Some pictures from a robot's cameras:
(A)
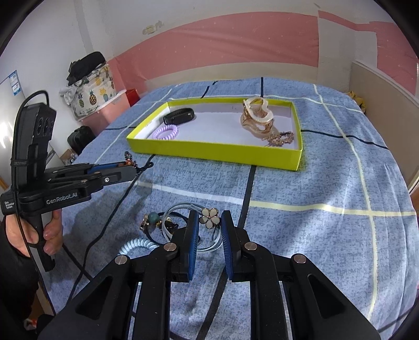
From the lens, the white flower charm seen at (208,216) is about 121 mm away.
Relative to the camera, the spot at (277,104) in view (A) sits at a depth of 262 mm.
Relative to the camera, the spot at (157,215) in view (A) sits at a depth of 169 mm.
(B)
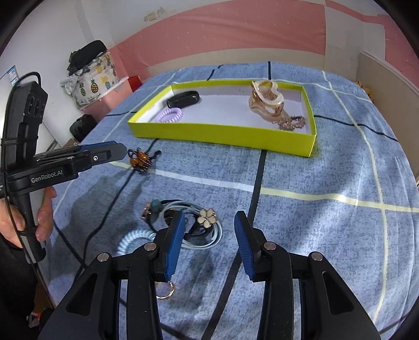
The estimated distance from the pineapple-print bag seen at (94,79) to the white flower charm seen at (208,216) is 1496 mm.
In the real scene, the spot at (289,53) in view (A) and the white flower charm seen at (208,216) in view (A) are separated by 1382 mm, point to point.
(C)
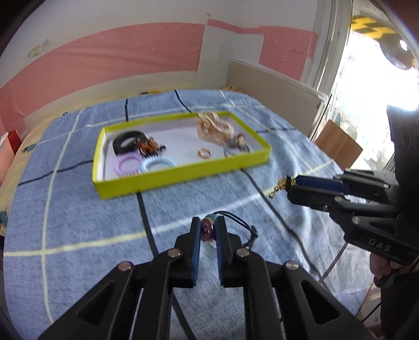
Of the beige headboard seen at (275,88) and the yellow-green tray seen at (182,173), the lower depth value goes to the yellow-green tray.
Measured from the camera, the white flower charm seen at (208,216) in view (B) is 134 mm away.
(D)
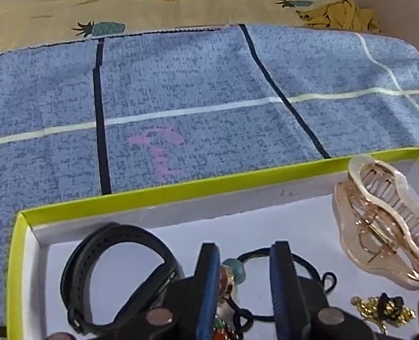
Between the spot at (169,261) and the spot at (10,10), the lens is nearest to the spot at (169,261).
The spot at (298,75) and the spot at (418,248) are 226 mm apart.
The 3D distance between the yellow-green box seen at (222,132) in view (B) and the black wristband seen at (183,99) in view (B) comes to 144 mm.
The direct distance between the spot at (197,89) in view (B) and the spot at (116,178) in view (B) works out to 235 mm.
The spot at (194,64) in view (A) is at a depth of 1217 mm.
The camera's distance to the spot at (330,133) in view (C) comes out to 729 mm.
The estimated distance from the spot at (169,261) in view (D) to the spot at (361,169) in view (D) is 126 mm.
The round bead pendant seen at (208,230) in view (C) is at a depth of 119 mm.
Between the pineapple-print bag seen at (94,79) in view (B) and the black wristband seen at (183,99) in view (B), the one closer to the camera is the black wristband.
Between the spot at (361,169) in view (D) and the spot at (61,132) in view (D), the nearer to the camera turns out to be the spot at (361,169) in view (D).
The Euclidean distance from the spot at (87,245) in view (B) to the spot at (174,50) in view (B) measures 1650 mm.
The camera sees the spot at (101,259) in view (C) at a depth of 129 mm.
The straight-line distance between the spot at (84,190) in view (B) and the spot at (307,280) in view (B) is 300 mm.
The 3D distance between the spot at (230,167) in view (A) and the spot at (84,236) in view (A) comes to 229 mm.
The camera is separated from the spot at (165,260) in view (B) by 69 mm.
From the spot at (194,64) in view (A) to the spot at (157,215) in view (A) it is 1496 mm.
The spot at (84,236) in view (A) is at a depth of 165 mm.
